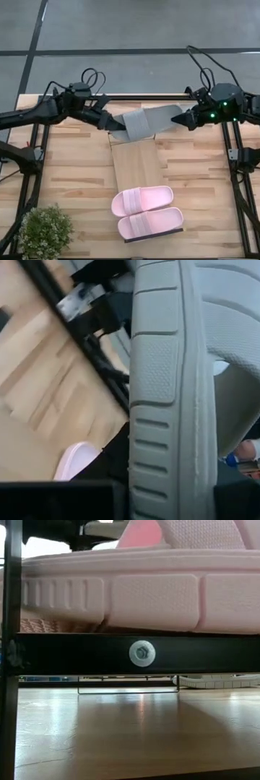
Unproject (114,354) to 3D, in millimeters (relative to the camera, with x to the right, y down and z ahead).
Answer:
(-54, -122, 803)

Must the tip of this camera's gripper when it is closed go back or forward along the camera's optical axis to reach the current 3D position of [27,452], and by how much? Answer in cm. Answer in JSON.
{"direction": "forward", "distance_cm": 22.9}

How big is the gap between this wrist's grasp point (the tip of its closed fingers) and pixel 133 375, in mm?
50

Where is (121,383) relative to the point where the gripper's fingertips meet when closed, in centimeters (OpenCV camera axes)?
(-3.5, -3.9, 63.0)

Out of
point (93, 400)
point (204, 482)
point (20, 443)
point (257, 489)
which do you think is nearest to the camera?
point (257, 489)

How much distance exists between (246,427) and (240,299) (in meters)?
0.055

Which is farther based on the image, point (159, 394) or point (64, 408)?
point (64, 408)

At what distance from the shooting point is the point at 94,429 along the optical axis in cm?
57.9

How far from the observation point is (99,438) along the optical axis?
1.939 feet

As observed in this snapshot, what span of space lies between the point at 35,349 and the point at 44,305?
134 mm

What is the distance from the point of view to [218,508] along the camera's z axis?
4.5cm

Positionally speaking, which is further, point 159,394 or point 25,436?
point 25,436

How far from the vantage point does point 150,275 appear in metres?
0.077

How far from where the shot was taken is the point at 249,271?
80mm

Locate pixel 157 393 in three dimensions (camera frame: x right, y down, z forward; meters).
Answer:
(0.007, 0.001, 0.061)

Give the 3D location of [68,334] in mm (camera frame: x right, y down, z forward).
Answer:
(-158, -145, 603)

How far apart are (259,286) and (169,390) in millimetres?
53

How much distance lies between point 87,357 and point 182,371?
23.65 inches

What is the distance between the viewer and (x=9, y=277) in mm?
474

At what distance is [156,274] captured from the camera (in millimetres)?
76

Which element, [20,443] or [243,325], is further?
[20,443]

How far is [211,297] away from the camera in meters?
0.073

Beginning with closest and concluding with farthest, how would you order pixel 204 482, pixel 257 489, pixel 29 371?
1. pixel 257 489
2. pixel 204 482
3. pixel 29 371

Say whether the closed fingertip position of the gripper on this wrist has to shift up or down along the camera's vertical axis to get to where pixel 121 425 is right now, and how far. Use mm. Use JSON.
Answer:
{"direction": "down", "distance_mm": 88}

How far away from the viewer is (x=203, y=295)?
0.073m

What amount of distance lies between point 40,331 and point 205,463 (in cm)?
52.7

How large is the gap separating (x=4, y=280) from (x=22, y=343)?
133 millimetres
